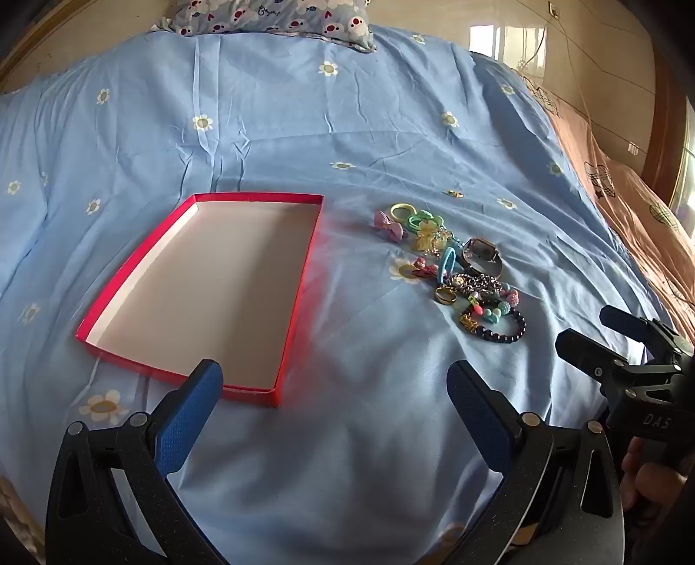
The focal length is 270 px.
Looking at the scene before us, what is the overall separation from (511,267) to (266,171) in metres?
0.45

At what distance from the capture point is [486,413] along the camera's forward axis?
2.74 inches

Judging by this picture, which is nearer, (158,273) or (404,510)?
(404,510)

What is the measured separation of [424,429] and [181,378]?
0.17 meters

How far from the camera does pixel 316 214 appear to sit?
14.19 inches

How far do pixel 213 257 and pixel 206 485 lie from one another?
24.5 centimetres

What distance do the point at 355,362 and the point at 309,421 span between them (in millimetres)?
56

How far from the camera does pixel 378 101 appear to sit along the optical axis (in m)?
0.53

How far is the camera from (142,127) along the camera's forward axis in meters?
0.41

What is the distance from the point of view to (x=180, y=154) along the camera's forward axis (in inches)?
18.14

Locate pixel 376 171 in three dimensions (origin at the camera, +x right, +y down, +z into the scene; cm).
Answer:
(7.9, -21.9, 47.2)

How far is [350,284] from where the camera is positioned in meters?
0.27

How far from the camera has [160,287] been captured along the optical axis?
0.25 metres

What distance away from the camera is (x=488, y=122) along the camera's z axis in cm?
56.3

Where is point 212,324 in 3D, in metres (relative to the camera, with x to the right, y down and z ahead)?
(-0.112, 0.035, 0.224)

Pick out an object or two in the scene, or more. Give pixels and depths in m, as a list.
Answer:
- purple bow (387, 225): 0.319 m
- box (209, 296): 0.250 m

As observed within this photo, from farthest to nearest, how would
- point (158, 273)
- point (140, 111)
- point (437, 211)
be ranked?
1. point (140, 111)
2. point (437, 211)
3. point (158, 273)

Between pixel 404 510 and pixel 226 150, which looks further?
pixel 226 150
